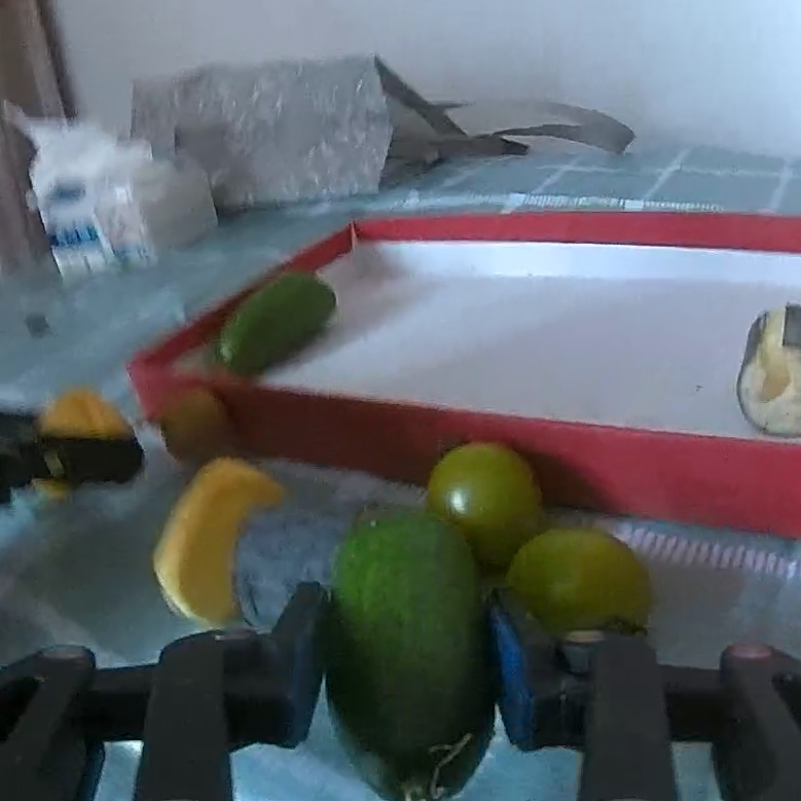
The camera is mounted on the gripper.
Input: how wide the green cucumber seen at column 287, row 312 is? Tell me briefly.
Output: roughly 3.6 centimeters
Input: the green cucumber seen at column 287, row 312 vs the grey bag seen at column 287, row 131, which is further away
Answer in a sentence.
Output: The grey bag is the farther one.
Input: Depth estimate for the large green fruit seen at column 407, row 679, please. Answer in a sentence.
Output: The large green fruit seen at column 407, row 679 sits about 10.9 centimeters away.
